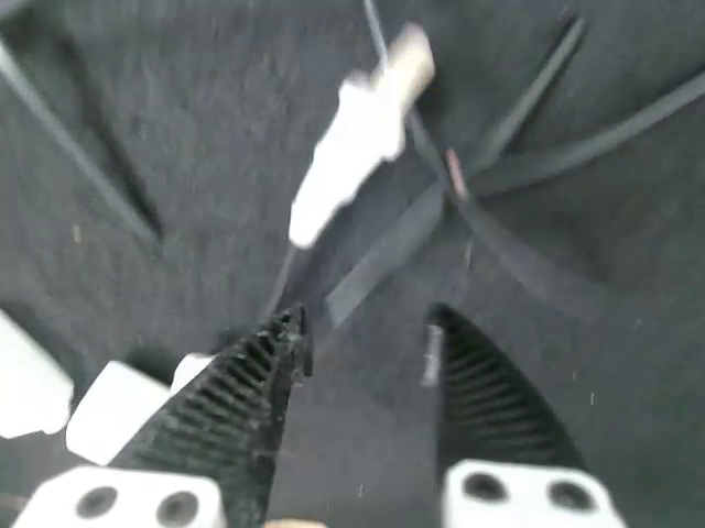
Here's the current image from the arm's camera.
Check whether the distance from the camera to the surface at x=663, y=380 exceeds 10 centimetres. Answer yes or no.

Yes

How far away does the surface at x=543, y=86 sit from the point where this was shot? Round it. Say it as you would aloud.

Thirteen centimetres

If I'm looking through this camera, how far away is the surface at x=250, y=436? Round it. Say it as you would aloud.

Nine centimetres

